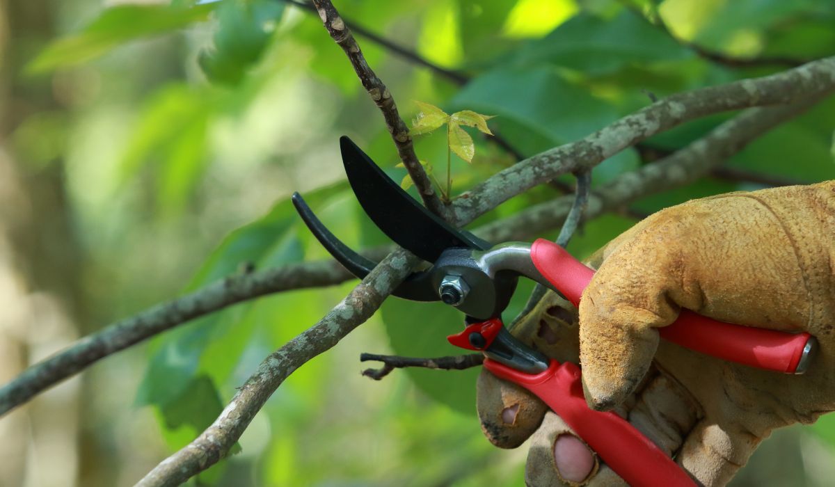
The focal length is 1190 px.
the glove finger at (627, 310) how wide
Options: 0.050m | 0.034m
0.034m
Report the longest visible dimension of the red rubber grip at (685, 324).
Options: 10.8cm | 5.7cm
10.8cm
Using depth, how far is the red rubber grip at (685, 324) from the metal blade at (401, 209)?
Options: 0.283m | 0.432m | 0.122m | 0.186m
0.122m
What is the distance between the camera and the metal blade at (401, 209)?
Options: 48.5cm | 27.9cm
48.5cm
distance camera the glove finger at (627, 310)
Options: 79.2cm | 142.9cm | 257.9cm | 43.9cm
43.9cm
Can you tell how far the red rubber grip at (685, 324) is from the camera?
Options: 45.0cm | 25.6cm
45.0cm
